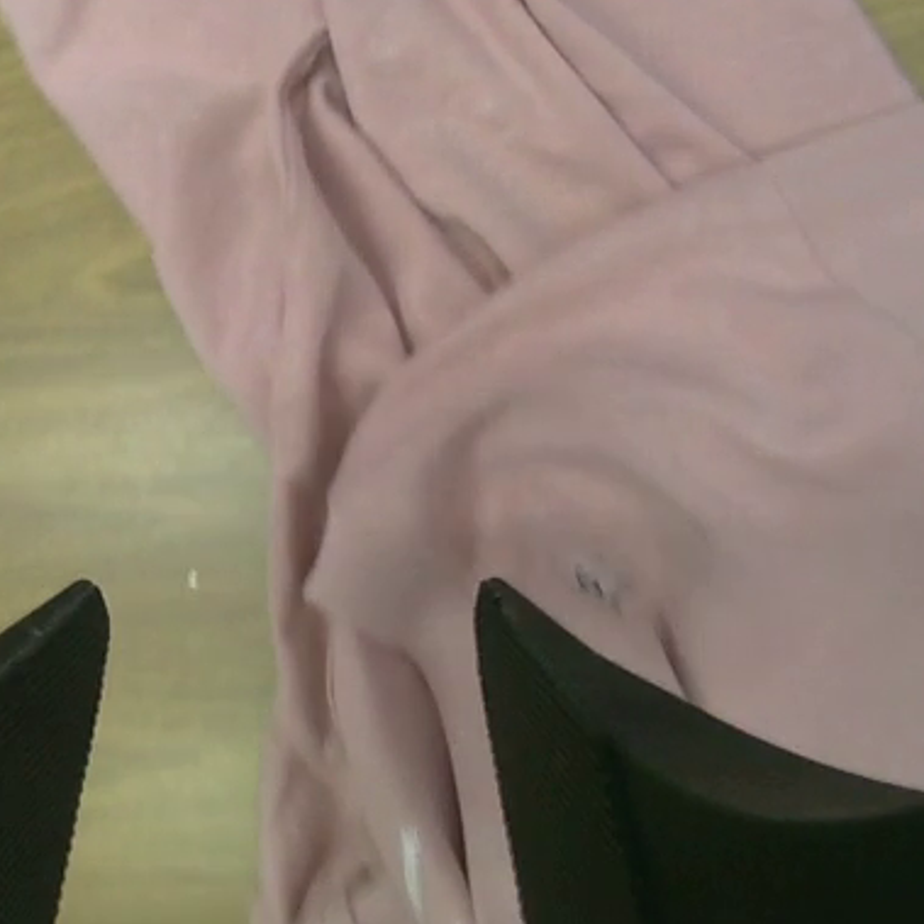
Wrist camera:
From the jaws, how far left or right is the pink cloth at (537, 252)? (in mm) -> 63 mm right
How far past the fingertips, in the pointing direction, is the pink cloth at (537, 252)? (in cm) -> 12.4 cm
